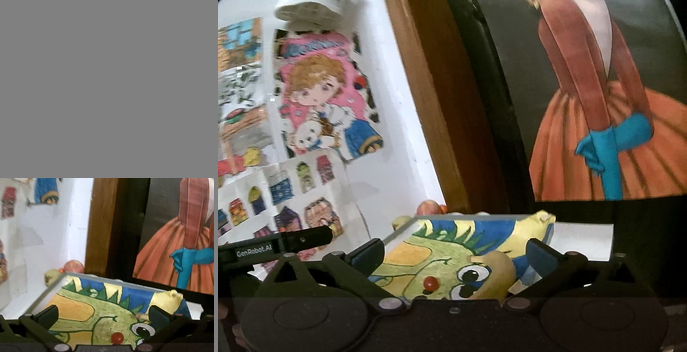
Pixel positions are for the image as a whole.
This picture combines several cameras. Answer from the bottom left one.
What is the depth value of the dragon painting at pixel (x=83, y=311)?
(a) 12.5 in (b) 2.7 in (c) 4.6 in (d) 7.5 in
(a) 12.5 in
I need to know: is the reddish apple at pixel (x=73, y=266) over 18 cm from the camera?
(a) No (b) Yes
(b) Yes
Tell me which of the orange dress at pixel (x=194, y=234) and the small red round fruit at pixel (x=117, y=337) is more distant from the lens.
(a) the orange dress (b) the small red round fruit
(a) the orange dress
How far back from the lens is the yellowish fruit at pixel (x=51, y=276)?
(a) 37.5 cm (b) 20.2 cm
(a) 37.5 cm
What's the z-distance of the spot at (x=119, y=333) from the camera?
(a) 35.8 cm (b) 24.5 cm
(b) 24.5 cm
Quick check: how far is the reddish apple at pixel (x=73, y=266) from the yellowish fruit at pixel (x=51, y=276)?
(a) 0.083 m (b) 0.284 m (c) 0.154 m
(a) 0.083 m
